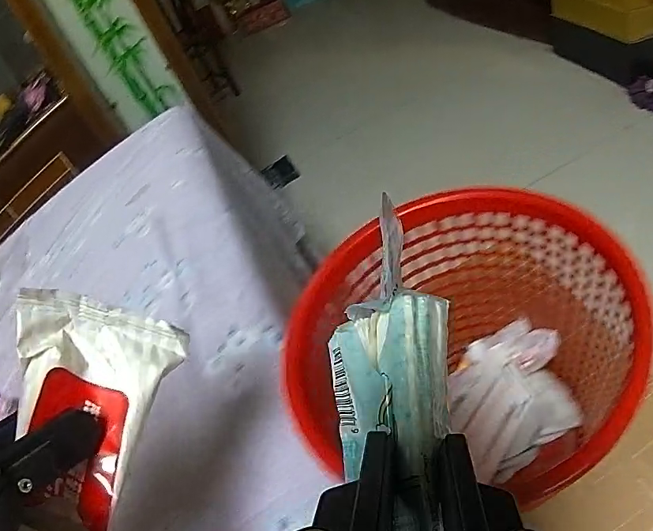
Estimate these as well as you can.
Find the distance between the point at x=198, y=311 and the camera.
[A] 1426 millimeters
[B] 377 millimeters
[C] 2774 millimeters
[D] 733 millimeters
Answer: B
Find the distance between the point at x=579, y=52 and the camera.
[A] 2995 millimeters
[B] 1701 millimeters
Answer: B
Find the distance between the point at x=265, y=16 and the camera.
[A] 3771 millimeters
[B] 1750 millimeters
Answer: A
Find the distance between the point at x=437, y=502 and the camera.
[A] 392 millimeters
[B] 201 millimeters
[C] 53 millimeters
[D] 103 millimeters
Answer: D
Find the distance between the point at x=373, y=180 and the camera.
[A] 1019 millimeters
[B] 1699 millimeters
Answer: B
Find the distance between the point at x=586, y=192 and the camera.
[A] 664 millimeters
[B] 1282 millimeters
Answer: B
